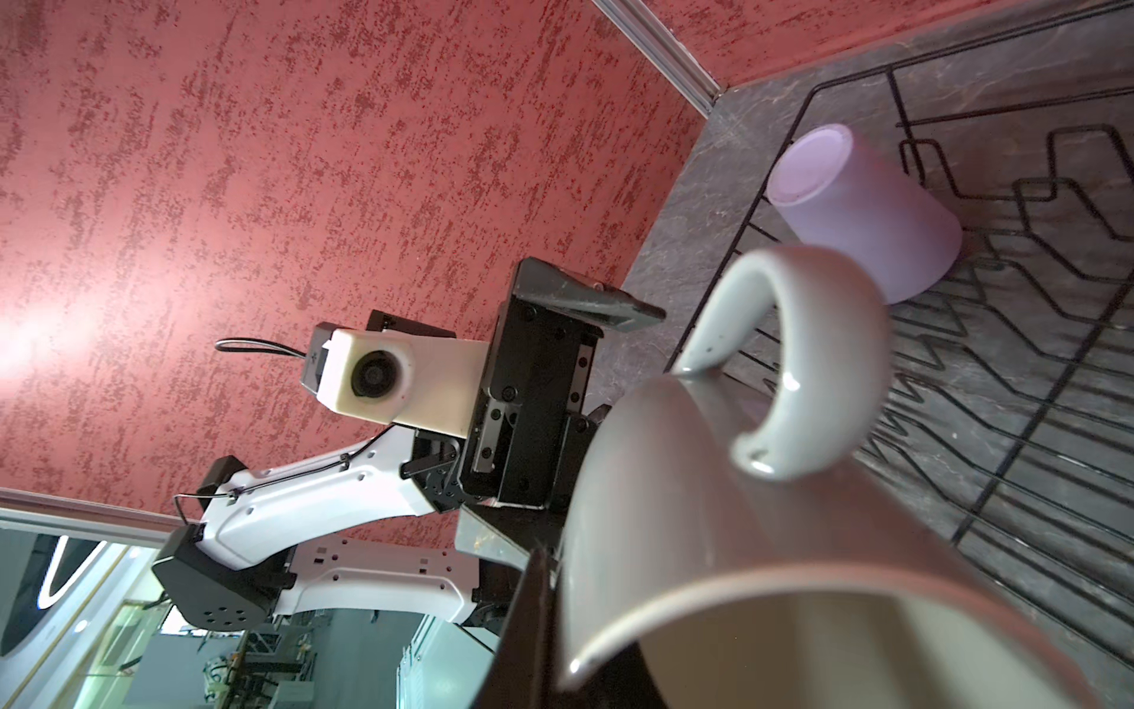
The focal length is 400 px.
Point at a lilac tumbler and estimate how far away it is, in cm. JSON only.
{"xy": [852, 205], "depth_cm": 27.3}
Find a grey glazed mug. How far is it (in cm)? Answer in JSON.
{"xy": [746, 559], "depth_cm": 5.3}
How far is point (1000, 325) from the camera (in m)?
0.284
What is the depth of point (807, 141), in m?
0.289
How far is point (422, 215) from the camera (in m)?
0.635
